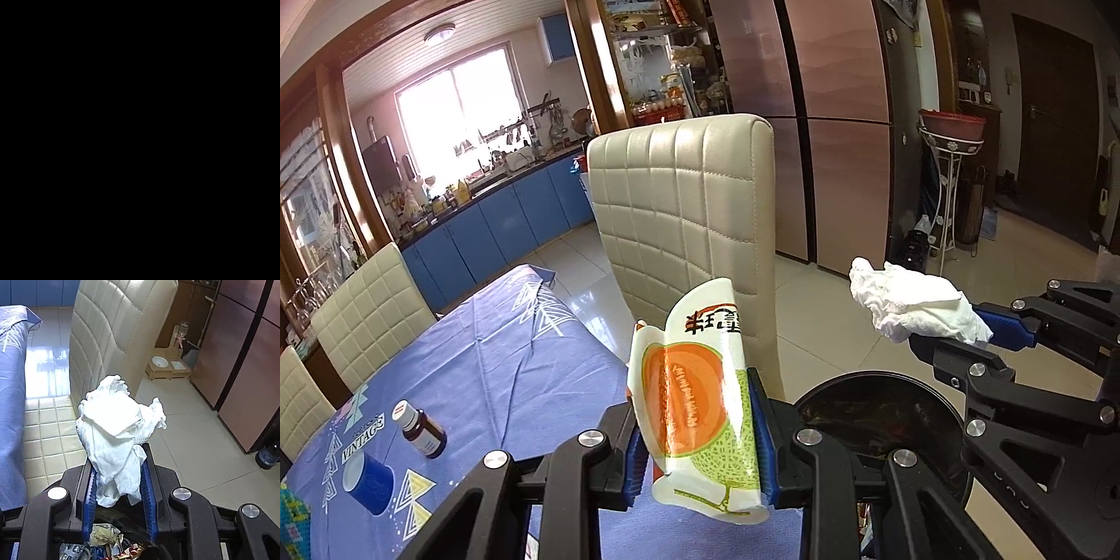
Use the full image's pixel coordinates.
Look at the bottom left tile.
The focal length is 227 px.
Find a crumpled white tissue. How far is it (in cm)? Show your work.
Pixel: (118, 427)
Edge pixels: (76, 429), (145, 452)
Size in the image = sqrt((145 - 76)**2 + (452 - 429)**2) = 73 px
Actual size ~ 3.6 cm
Depth = focal length * actual size / size in the image = 227 * 3.6 / 73 = 11.2 cm
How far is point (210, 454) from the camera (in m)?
1.282
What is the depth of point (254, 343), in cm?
116.3
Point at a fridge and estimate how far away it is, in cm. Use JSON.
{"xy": [274, 328], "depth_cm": 100.4}
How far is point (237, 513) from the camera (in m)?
0.064
